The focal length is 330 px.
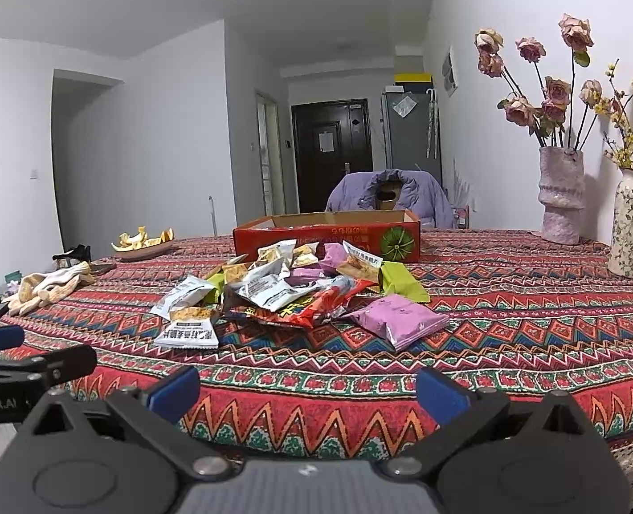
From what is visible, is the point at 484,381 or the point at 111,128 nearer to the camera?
the point at 484,381

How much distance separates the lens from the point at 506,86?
45.46 inches

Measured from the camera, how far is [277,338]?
0.310m

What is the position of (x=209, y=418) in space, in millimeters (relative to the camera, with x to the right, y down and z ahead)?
(-74, 110, 200)

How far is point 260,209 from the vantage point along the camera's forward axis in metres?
3.754

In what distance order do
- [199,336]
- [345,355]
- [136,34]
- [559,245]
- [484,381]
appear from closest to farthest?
[484,381] < [345,355] < [199,336] < [559,245] < [136,34]

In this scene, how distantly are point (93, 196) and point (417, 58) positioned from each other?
4.243 meters

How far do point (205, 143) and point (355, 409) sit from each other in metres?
3.226

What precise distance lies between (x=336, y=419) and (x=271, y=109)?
4.600 meters

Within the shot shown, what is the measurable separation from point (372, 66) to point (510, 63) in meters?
3.695

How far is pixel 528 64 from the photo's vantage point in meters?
0.885

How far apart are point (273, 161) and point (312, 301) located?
4.286m

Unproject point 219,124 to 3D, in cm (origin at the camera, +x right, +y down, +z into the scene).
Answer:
(-91.0, -128.4, 290.9)

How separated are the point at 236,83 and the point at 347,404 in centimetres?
354.5

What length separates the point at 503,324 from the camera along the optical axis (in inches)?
11.57

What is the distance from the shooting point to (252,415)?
0.199 m

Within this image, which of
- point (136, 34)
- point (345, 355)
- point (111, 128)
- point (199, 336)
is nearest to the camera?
point (345, 355)

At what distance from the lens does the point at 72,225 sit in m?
3.528

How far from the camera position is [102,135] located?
3140 millimetres

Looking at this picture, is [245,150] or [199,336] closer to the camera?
[199,336]

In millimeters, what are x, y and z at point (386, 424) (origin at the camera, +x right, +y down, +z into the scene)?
(44, 102, 181)

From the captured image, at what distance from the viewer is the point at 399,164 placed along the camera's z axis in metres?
3.142

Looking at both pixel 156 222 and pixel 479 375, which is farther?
pixel 156 222
